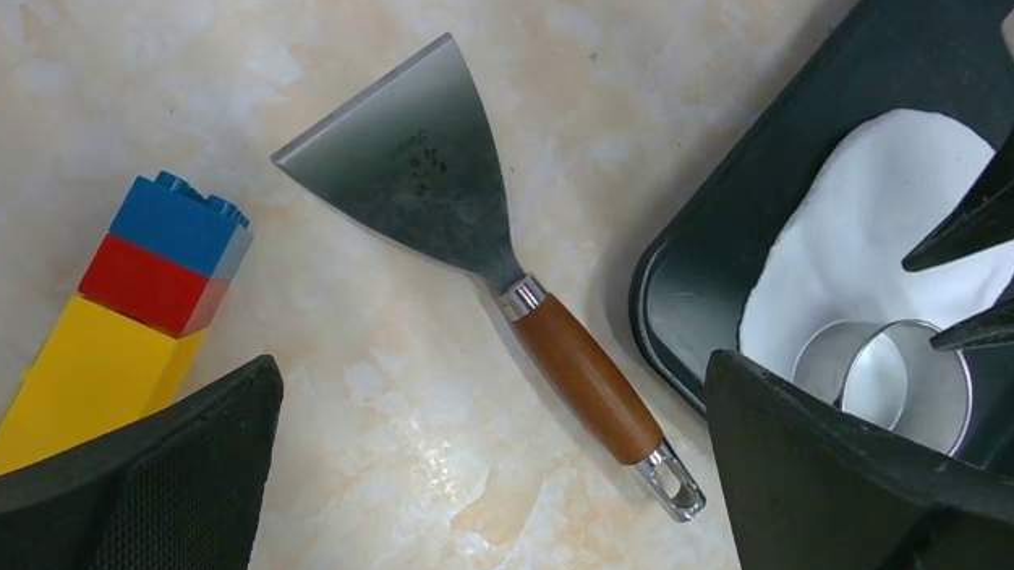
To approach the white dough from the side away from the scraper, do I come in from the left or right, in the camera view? right
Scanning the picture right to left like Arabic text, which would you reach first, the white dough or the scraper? the white dough
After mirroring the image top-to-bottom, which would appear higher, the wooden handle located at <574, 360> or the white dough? the wooden handle
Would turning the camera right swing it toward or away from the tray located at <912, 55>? toward
